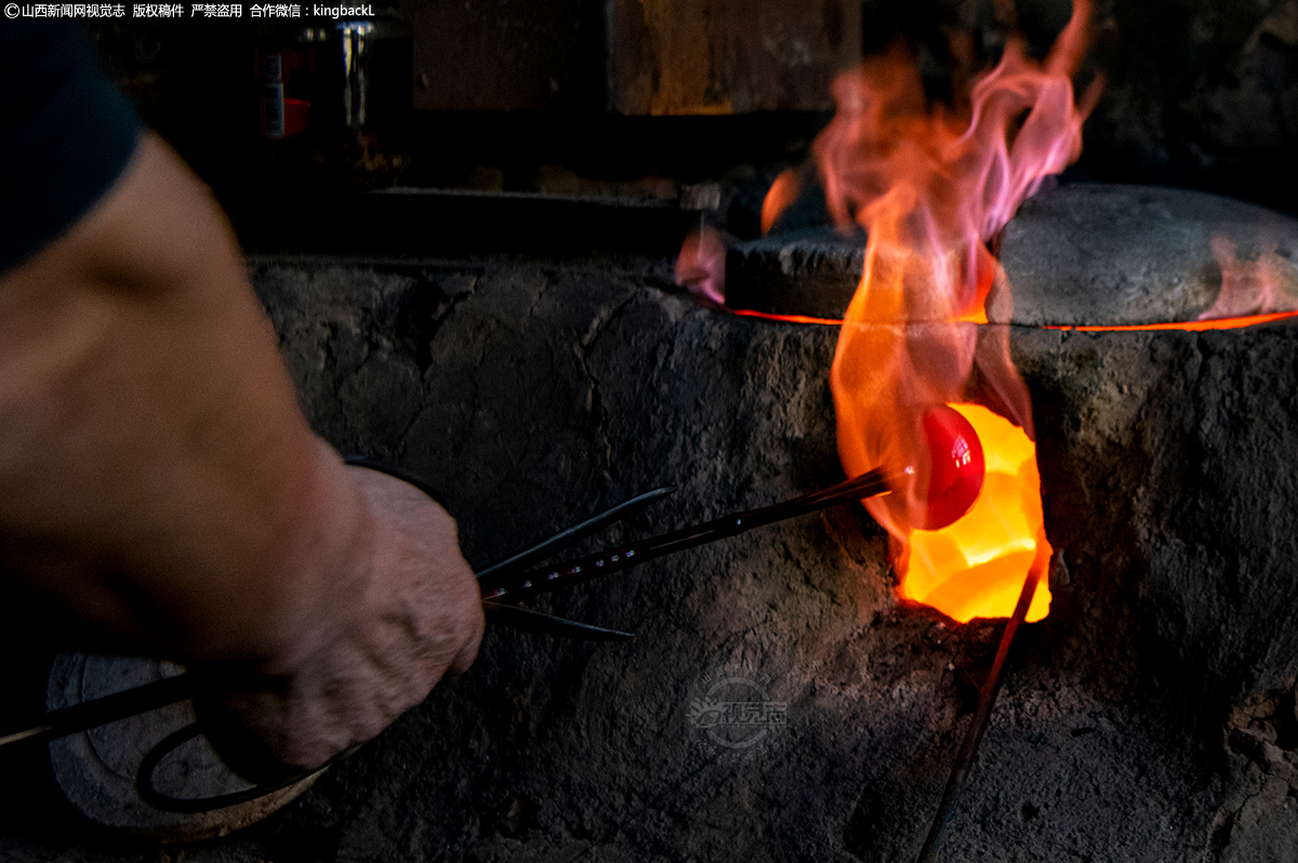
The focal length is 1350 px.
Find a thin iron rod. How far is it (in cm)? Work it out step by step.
Pixel: (681, 540)
Edge pixels: (482, 598), (888, 478)
Size in pixels = sqrt((888 - 482)^2 + (598 - 478)^2) = 423 px
Real size ≈ 20.0 cm
Distance from the camera = focal length * real size / size in pixels = 1350 * 20.0 / 423 = 63.8 cm
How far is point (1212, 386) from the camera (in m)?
0.688
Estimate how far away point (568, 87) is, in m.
0.908
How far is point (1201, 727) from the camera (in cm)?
70.6
